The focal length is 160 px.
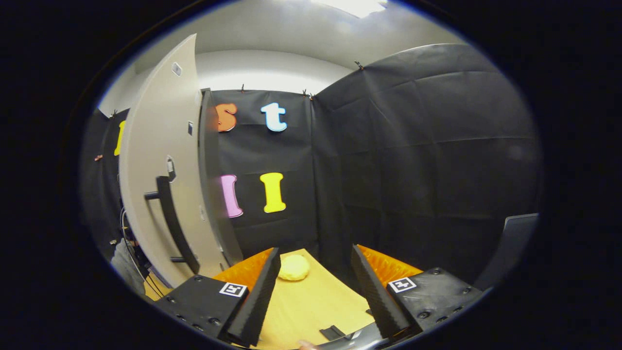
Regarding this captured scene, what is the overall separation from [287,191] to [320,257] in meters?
0.73

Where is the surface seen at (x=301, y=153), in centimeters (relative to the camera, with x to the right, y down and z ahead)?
(-8.2, -22.0, 117.2)

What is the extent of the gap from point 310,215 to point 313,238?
0.766 feet

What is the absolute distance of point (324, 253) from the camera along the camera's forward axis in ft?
3.82

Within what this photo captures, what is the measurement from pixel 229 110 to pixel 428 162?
1228 mm

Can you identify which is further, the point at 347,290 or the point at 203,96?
the point at 347,290

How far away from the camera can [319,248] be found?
120.1 cm

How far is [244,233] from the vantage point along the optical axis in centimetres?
92.0

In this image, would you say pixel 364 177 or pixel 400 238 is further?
pixel 364 177

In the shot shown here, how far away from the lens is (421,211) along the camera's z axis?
57.2cm

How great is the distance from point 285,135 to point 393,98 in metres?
0.79

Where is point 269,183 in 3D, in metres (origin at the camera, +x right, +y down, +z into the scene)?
(-0.292, 0.037, 1.035)

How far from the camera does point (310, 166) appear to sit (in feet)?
3.94

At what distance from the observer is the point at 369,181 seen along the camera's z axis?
2.700 feet

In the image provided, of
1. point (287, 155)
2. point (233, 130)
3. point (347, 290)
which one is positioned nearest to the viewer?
point (347, 290)

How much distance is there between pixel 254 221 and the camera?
96.4 centimetres

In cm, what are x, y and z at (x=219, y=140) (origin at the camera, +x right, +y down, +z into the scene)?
(-60.1, -27.9, 85.5)

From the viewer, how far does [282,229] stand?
1.06m

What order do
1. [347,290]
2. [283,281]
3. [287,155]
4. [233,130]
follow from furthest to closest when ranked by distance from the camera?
[287,155] > [233,130] > [283,281] > [347,290]

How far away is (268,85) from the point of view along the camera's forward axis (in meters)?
1.09

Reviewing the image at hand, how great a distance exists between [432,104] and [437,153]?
0.26m

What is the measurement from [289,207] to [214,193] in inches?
27.28

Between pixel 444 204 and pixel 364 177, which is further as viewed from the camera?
pixel 364 177
